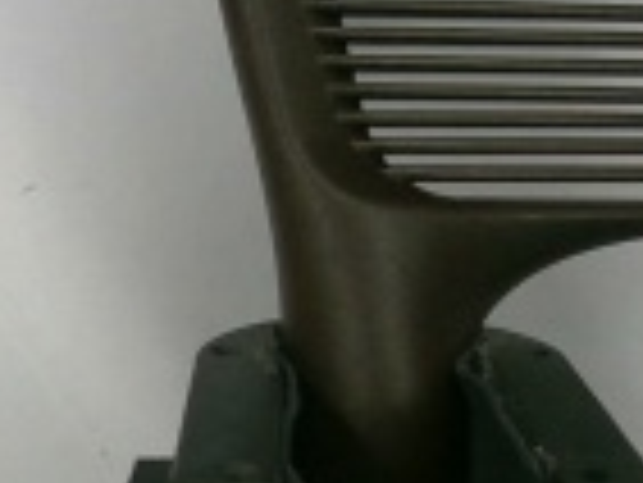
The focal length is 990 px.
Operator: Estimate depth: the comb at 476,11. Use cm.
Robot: 8.0 cm
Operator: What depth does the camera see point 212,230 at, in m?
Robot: 0.152 m
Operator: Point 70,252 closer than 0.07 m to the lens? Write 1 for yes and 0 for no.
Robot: 0
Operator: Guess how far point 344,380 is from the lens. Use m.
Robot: 0.089 m
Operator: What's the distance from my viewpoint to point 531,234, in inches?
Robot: 3.1 in
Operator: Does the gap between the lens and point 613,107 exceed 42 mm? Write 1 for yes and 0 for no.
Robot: 1
